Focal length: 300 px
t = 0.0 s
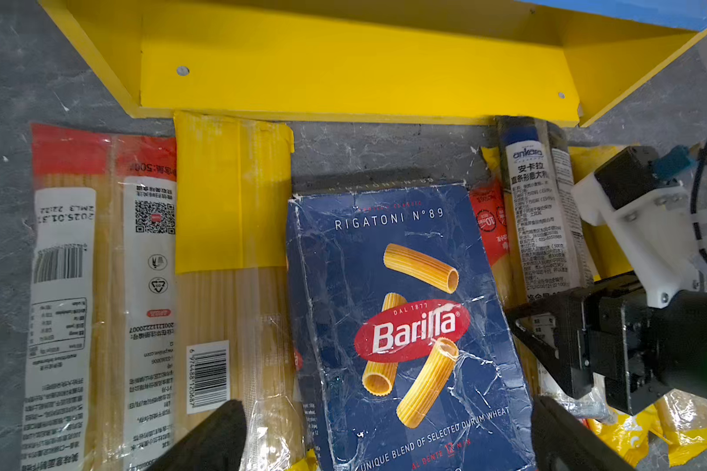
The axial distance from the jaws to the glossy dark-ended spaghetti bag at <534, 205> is 20.2 centimetres.
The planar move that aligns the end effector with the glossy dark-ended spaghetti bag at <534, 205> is 13.8 centimetres right and 0.2 centimetres up.
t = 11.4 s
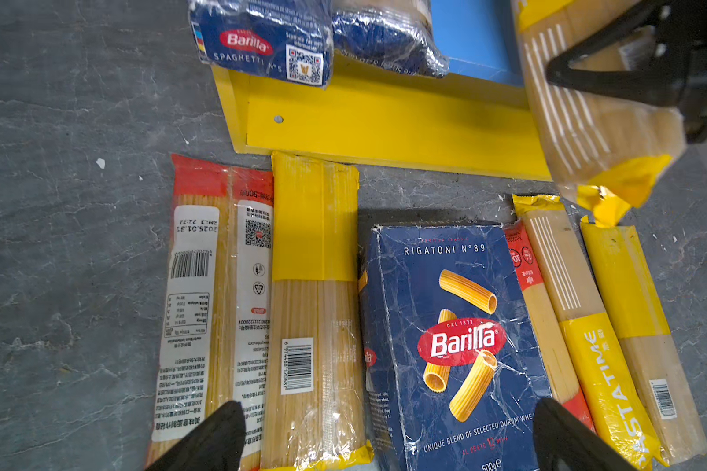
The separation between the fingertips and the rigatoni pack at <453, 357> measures 16.1 centimetres.
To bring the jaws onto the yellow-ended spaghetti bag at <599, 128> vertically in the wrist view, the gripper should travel 6.9 centimetres up.
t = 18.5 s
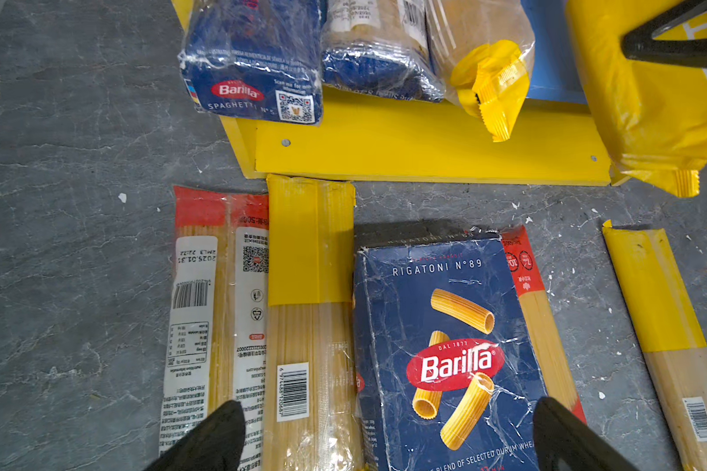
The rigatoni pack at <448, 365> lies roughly 16.0 centimetres from the fingertips.
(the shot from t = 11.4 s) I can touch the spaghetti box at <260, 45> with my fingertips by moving 6.6 centimetres left, 11.0 centimetres up and 12.4 centimetres forward.
